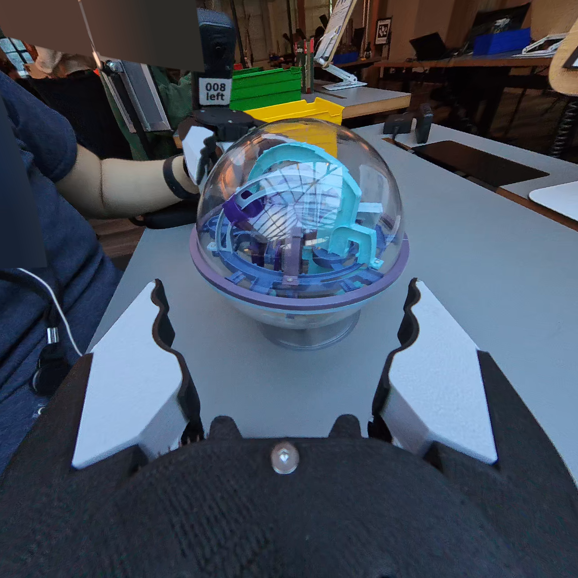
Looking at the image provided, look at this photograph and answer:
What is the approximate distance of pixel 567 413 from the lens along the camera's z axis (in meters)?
0.166

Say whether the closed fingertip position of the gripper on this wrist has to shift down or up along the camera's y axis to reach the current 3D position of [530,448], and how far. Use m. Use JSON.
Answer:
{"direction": "down", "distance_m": 0.049}

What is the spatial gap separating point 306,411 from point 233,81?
36.54 inches

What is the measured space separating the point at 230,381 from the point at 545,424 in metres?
0.230

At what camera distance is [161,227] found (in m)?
0.440

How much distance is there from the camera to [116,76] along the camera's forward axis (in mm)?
656

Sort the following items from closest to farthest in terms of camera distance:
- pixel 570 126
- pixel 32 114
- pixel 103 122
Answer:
pixel 32 114 → pixel 103 122 → pixel 570 126

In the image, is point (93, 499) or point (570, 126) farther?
point (570, 126)

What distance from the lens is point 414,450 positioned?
2.46 inches

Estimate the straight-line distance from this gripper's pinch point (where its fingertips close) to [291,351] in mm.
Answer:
104

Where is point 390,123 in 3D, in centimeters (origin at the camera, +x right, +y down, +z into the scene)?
(27.9, -45.4, 66.5)

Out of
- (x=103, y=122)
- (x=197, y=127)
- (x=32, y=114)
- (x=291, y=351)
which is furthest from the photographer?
(x=103, y=122)

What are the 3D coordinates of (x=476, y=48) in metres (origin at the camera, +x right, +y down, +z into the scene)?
(1.389, -1.783, 1.794)

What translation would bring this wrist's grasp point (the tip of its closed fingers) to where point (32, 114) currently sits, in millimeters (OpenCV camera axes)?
(-320, -206, 151)

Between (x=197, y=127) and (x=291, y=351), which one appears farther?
(x=197, y=127)

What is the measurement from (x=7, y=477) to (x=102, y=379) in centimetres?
2.4

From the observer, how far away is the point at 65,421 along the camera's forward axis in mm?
60

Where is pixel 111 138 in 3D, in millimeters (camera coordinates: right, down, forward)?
(-825, -699, 1126)

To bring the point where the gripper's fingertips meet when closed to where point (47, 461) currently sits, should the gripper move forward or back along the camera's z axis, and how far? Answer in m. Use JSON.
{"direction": "back", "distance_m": 0.100}

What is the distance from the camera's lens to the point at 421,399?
0.065 metres

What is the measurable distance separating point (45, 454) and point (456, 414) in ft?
0.321

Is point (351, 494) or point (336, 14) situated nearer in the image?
point (351, 494)

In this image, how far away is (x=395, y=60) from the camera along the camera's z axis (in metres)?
2.341

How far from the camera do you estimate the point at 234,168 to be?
0.160 m

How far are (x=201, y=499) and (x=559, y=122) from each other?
7.065 ft

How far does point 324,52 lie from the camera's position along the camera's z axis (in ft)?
3.242

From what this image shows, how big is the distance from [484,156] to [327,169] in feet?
1.763
